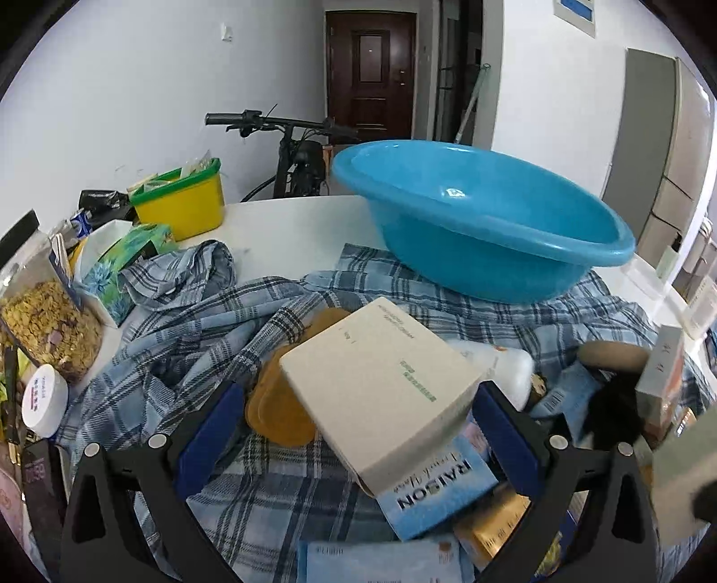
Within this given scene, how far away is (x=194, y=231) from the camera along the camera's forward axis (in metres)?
0.333

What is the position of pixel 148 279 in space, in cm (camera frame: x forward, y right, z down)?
(21.9, -21.2, -2.4)

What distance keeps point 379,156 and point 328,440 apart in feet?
1.118

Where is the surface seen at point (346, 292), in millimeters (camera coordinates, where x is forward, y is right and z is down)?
(220, -9, -8)

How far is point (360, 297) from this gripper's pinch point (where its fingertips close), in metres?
0.099

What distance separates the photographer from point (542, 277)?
0.177m

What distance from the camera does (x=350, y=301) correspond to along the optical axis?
0.710 ft

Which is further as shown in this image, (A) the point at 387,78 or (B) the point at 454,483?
(A) the point at 387,78

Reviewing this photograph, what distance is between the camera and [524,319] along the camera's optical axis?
8.82 inches

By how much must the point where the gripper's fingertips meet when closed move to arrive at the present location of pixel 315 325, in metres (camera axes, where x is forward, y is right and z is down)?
(0.066, -0.030, -0.018)

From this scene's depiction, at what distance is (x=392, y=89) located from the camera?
9.672 ft

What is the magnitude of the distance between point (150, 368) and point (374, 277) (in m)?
0.208

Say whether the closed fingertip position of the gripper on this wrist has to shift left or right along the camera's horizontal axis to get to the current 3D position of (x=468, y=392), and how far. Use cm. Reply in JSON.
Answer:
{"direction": "right", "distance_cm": 4.0}

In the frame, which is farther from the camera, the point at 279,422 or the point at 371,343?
the point at 279,422

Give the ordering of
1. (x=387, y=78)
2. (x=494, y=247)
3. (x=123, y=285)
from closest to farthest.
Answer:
(x=494, y=247) → (x=123, y=285) → (x=387, y=78)

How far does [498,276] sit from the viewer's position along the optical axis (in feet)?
0.622

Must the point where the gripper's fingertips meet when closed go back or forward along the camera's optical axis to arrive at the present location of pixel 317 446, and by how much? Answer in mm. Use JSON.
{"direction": "forward", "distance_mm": 19}

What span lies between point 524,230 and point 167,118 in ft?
3.072

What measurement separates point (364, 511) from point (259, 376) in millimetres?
102

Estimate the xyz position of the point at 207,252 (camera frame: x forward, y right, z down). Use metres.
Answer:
(0.235, -0.144, -0.048)

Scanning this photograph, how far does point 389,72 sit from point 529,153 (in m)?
2.836

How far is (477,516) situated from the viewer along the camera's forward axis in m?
0.091

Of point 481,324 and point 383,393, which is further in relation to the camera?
point 481,324

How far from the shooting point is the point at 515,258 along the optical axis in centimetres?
16.5

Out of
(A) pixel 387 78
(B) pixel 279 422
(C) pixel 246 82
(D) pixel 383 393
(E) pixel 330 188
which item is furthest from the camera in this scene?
(A) pixel 387 78

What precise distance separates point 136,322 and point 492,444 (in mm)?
274

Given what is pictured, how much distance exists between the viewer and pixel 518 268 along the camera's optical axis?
0.174 m
